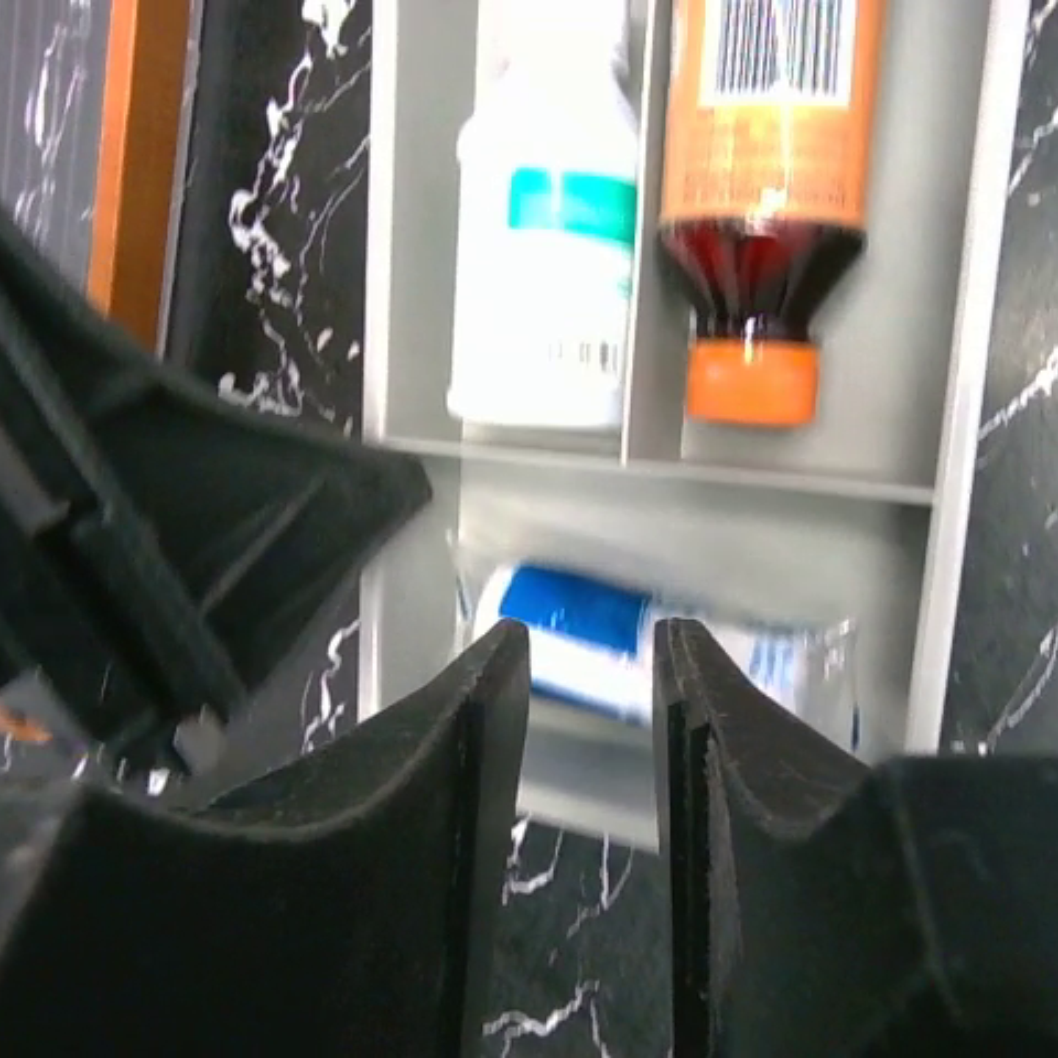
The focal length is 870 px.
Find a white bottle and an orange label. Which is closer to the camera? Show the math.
White bottle: pixel (549, 144), depth ~ 18.1 cm
Orange label: pixel (774, 78), depth ~ 16.0 cm
Comparison: 16.0 < 18.1
Closer: orange label
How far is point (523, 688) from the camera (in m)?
0.136
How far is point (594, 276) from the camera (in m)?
0.185
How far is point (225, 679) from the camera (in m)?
0.159
